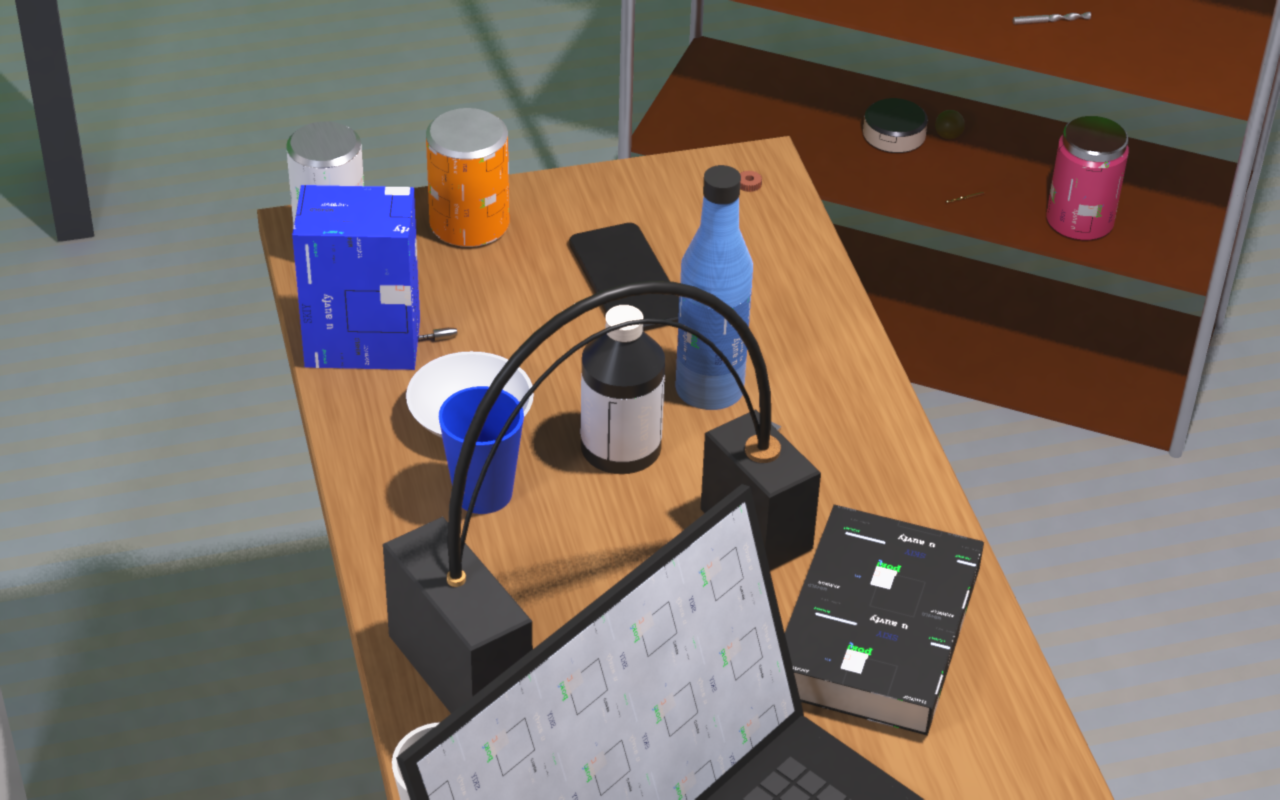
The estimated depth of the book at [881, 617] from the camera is 1.91 m.
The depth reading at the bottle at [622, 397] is 2.01 m.
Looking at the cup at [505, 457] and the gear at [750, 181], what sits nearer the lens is the cup.
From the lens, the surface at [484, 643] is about 1.79 m away.
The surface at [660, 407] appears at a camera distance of 2.04 m.
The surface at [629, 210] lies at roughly 2.32 m from the camera.
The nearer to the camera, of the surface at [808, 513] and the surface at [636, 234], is the surface at [808, 513].
